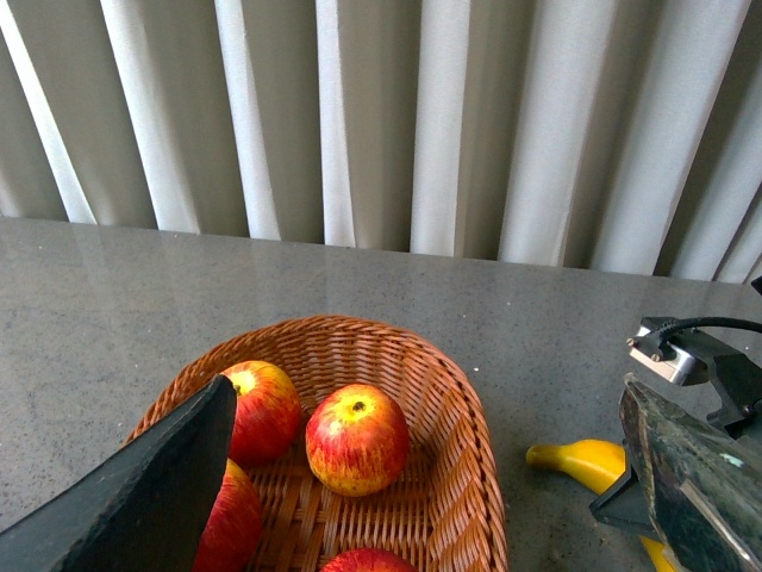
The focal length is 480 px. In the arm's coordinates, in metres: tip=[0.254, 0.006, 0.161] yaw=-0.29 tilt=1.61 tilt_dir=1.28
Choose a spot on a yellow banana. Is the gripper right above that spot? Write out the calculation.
Yellow banana: at (593, 461)
Where the gripper would land: below the picture
Offset right in the picture ≈ 0.154 m
Offset up in the picture ≈ 0.168 m
Picture right, in the arm's axes = (cos(yaw), sin(yaw)) = (cos(-0.29), sin(-0.29)) = (0.958, -0.286)
Picture up, in the arm's axes = (-sin(yaw), cos(yaw)) = (0.286, 0.958)
Move = offset right * picture right + offset up * picture up = 0.154 * (0.958, -0.286) + 0.168 * (0.286, 0.958) = (0.196, 0.117) m
Target = tip + move = (0.254, 0.006) + (0.196, 0.117) = (0.450, 0.123) m
Length of the move = sqrt(0.196^2 + 0.117^2) = 0.228 m
Lined up (within 0.02 m)? 0.228 >= 0.02, so no
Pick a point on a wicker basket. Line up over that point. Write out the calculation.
Wicker basket: at (441, 517)
Where the gripper would land: below the picture
Offset right in the picture ≈ 0.037 m
Offset up in the picture ≈ 0.118 m
Picture right, in the arm's axes = (cos(yaw), sin(yaw)) = (cos(-0.29), sin(-0.29)) = (0.958, -0.286)
Picture up, in the arm's axes = (-sin(yaw), cos(yaw)) = (0.286, 0.958)
Move = offset right * picture right + offset up * picture up = 0.037 * (0.958, -0.286) + 0.118 * (0.286, 0.958) = (0.069, 0.102) m
Target = tip + move = (0.254, 0.006) + (0.069, 0.102) = (0.323, 0.108) m
Length of the move = sqrt(0.069^2 + 0.102^2) = 0.123 m
Lined up already (within 0.02 m)? 0.123 >= 0.02, so no
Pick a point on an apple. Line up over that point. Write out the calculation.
Apple: at (358, 437)
Where the gripper would land: below the picture
Offset right in the picture ≈ -0.016 m
Offset up in the picture ≈ 0.135 m
Picture right, in the arm's axes = (cos(yaw), sin(yaw)) = (cos(-0.29), sin(-0.29)) = (0.958, -0.286)
Picture up, in the arm's axes = (-sin(yaw), cos(yaw)) = (0.286, 0.958)
Move = offset right * picture right + offset up * picture up = -0.016 * (0.958, -0.286) + 0.135 * (0.286, 0.958) = (0.023, 0.134) m
Target = tip + move = (0.254, 0.006) + (0.023, 0.134) = (0.277, 0.140) m
Length of the move = sqrt(0.023^2 + 0.134^2) = 0.136 m
Lined up already (within 0.02 m)? 0.136 >= 0.02, so no
